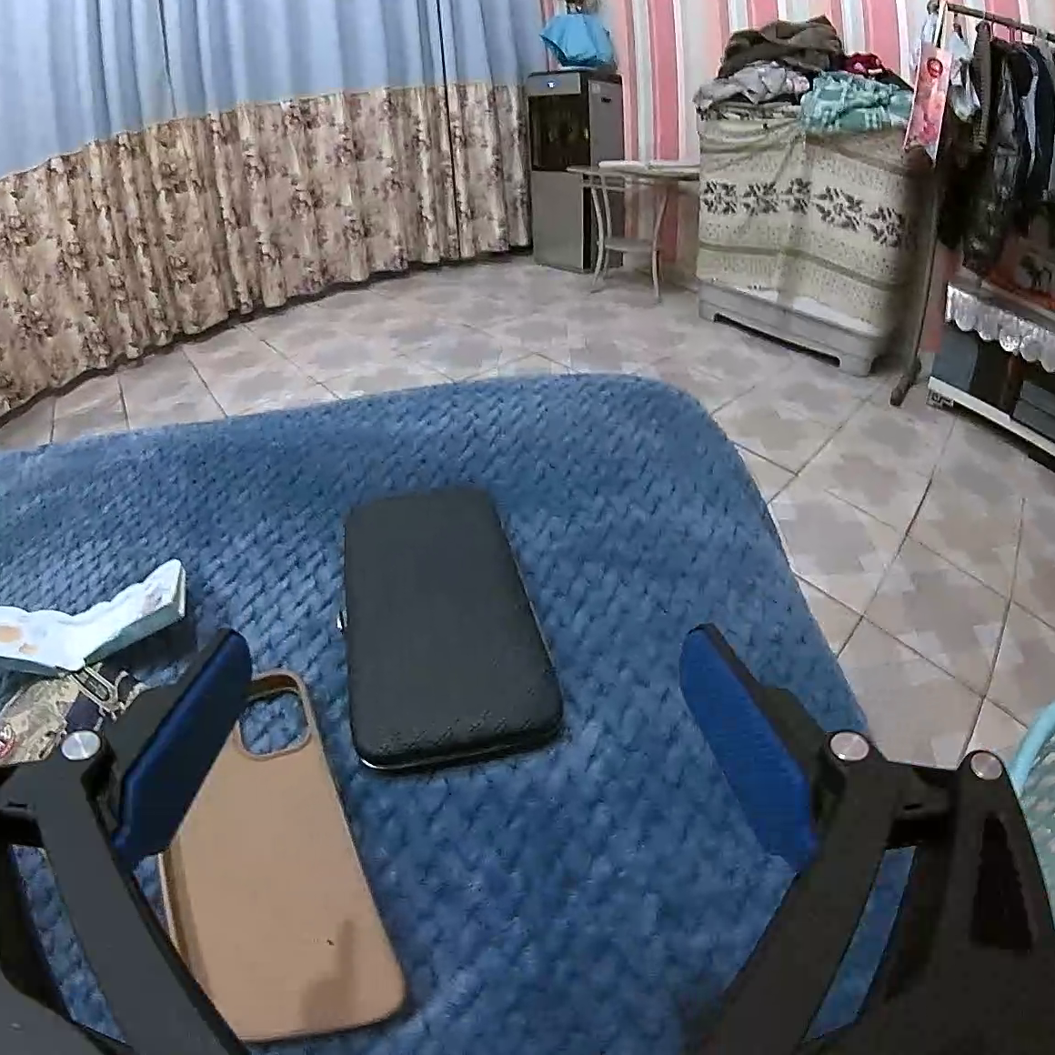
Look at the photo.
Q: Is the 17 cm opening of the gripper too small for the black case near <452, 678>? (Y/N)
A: N
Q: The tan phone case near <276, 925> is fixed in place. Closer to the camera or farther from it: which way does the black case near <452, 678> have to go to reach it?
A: Closer
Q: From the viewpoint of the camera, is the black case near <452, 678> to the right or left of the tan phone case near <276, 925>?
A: Right
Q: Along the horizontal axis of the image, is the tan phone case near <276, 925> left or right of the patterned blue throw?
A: Left
